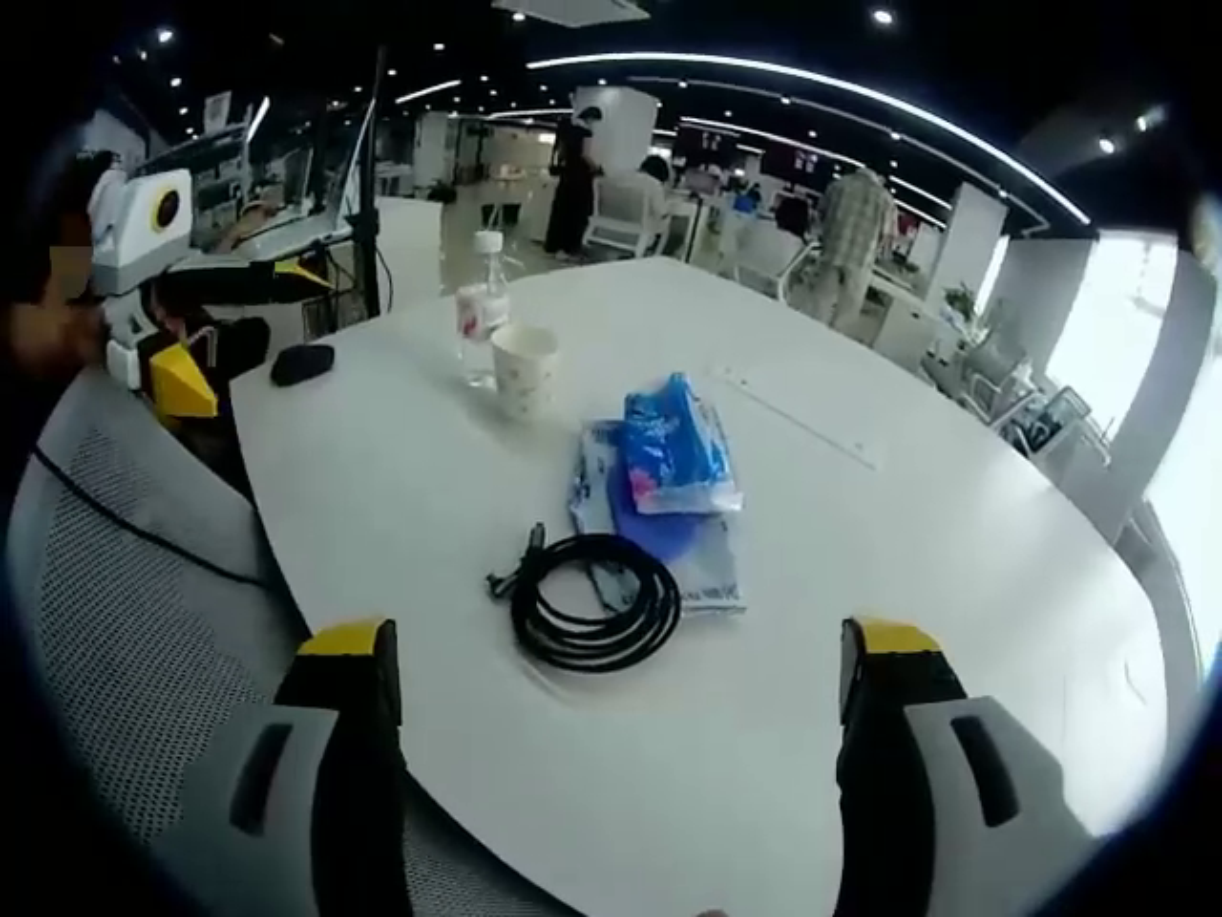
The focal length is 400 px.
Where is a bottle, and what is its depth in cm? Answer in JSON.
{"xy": [482, 300], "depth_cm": 37.8}
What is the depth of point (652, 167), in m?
2.51
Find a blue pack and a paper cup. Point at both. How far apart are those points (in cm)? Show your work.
Blue pack: pixel (676, 457), depth ≈ 34.1 cm
Paper cup: pixel (524, 352), depth ≈ 39.5 cm
Offset across the image ≈ 18.0 cm
Depth offset = 39.5 − 34.1 = 5.4 cm
Total distance = √(offset across the image² + depth offset²) = √(18.0² + 5.4²) = 18.8 cm
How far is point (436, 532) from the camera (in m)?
0.29
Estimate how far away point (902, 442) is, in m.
0.54
